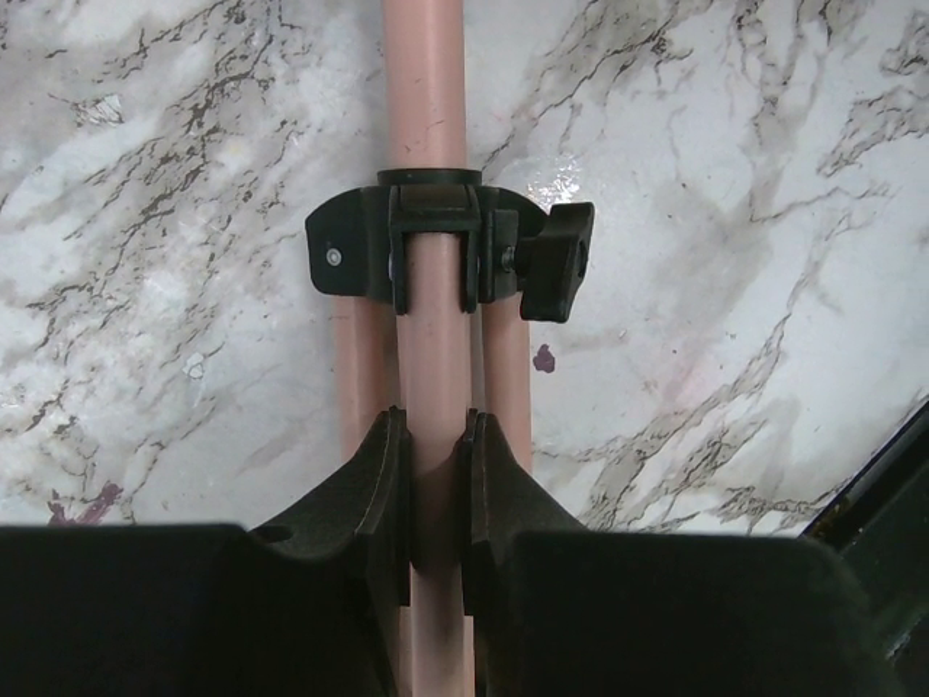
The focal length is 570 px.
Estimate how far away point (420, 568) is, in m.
0.124
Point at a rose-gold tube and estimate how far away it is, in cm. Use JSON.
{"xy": [504, 330], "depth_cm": 16.4}
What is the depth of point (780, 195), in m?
0.199
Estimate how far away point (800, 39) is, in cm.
18.8
